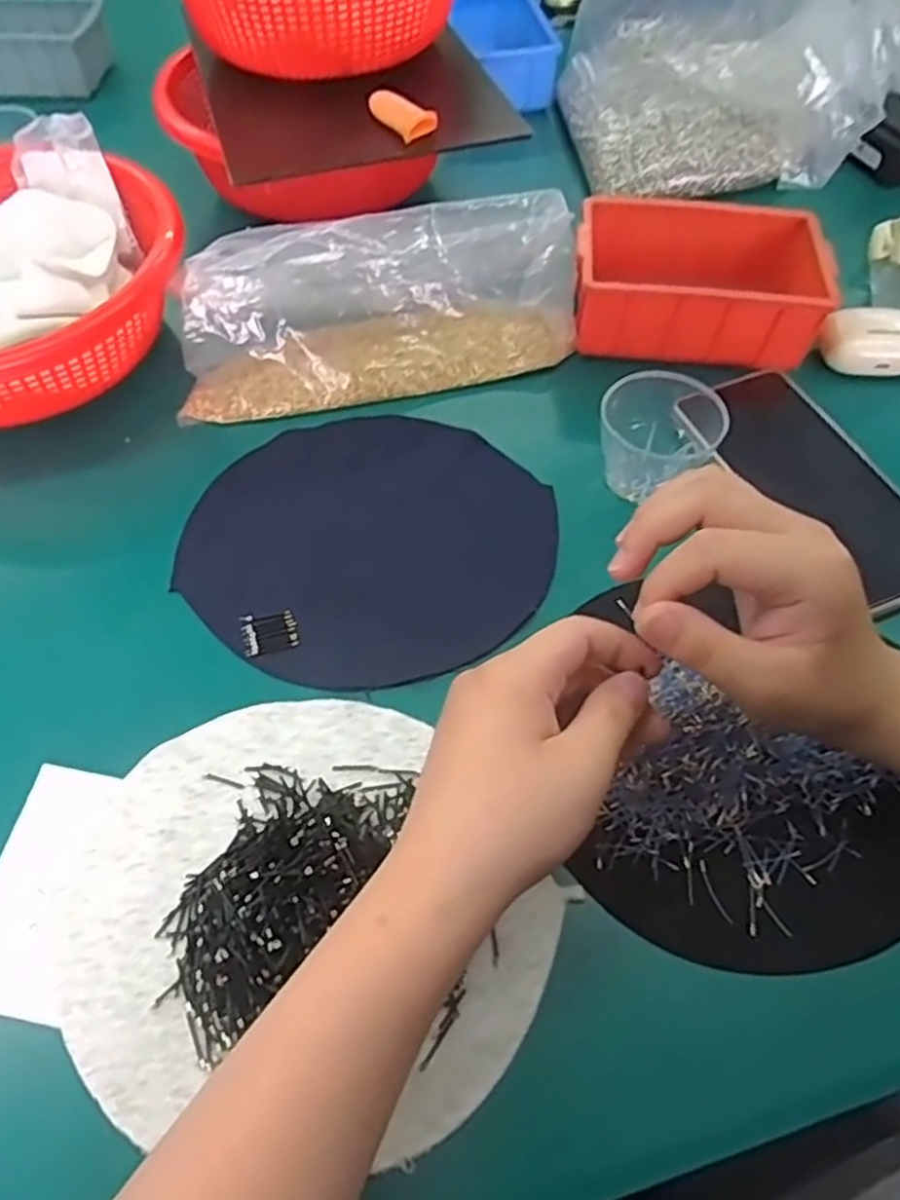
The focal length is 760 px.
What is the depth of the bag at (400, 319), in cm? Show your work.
Endpoints: (181, 335), (574, 280)
Physical span ≈ 24.5 cm
Span in the image = √((574 - 181)² + (335 - 280)²) = 397 px
Distance = focal length × physical span / span in the image = 760 × 24.5 / 397 = 46.9 cm
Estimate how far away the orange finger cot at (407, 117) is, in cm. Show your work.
Endpoints: (369, 96), (437, 129)
Physical span ≈ 5.0 cm
Span in the image = √((437 - 369)² + (129 - 96)²) = 76 px
Distance = focal length × physical span / span in the image = 760 × 5.0 / 76 = 50.0 cm
